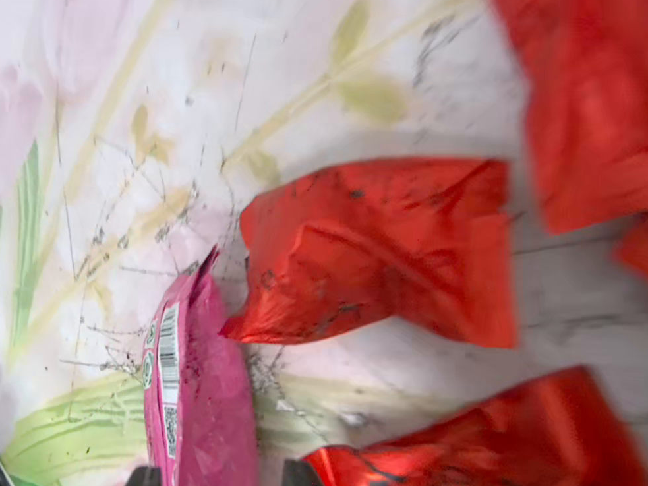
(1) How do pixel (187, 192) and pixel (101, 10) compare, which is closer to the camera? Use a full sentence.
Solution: Between pixel (187, 192) and pixel (101, 10), the lens is nearest to pixel (187, 192).
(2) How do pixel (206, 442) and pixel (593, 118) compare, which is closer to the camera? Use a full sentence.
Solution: Between pixel (206, 442) and pixel (593, 118), the lens is nearest to pixel (593, 118).
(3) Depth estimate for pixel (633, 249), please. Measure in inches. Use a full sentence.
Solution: The distance between the lens and pixel (633, 249) is 5.3 inches.
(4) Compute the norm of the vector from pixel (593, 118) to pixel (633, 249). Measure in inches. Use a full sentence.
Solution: The 3D distance between pixel (593, 118) and pixel (633, 249) comes to 1.3 inches.
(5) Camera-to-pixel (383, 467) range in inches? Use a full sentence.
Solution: The camera is separated from pixel (383, 467) by 5.7 inches.
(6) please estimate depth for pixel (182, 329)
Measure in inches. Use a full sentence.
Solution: The distance from the camera to pixel (182, 329) is 5.9 inches.
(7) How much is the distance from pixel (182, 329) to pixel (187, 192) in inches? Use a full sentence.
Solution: The segment joining pixel (182, 329) and pixel (187, 192) has a length of 3.0 inches.
